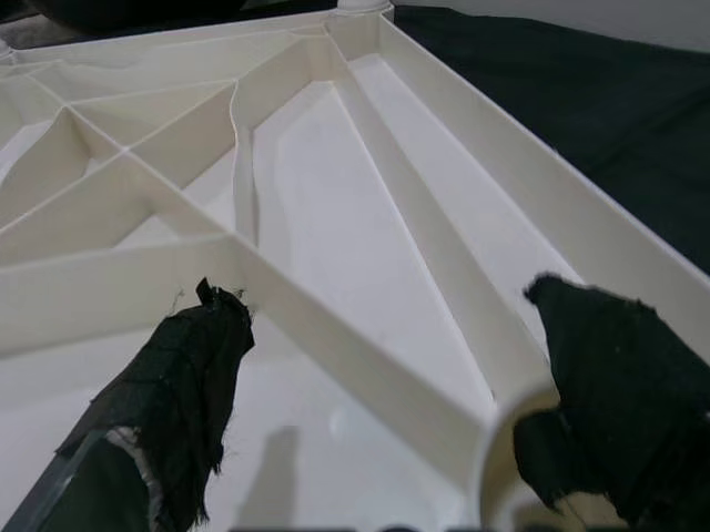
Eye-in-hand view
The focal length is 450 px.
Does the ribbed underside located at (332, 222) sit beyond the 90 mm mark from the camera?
yes
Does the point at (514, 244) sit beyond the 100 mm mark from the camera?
yes
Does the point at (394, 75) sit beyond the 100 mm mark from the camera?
yes
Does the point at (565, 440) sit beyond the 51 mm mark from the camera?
yes
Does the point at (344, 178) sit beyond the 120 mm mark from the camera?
yes
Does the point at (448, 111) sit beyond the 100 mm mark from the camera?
yes
